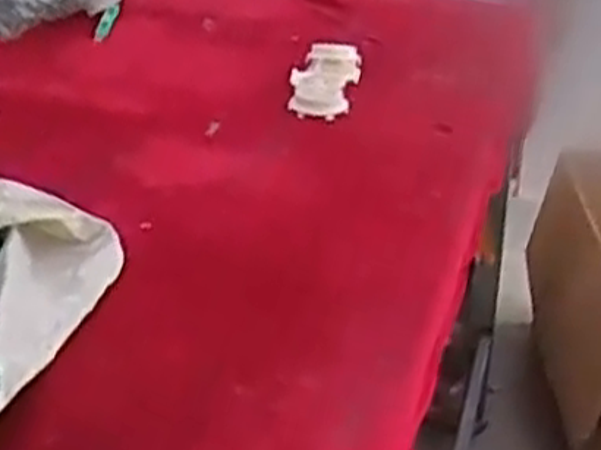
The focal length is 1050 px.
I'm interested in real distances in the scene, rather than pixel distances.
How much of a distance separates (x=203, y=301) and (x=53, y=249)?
0.145 m

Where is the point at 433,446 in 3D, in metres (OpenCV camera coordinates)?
(0.235, 0.390, 1.875)

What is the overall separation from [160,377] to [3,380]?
8.9 cm

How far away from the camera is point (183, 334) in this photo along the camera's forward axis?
2.166 ft

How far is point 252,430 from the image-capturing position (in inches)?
23.63

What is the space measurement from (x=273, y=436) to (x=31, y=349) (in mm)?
161

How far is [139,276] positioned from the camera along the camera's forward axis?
2.450 feet

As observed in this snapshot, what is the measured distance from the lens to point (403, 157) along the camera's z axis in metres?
1.099

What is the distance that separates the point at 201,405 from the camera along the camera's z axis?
605 mm

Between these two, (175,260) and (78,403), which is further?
(175,260)

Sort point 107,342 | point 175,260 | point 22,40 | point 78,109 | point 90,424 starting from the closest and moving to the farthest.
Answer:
point 90,424, point 107,342, point 175,260, point 78,109, point 22,40

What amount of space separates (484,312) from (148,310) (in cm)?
117.0

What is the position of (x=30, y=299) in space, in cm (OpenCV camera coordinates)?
(-18.0, 4.9, 70.4)

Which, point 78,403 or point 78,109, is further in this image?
point 78,109

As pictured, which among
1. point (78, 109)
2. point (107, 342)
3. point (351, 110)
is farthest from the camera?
point (351, 110)

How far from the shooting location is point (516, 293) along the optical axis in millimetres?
2773

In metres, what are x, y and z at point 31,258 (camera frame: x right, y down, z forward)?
(-0.191, 0.024, 0.753)

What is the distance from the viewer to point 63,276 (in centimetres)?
74.8

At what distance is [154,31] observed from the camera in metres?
1.419

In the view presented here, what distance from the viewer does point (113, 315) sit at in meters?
0.700

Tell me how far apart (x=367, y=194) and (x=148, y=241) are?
0.216 meters

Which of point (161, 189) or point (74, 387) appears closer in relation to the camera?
point (74, 387)

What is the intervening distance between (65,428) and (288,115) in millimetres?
564
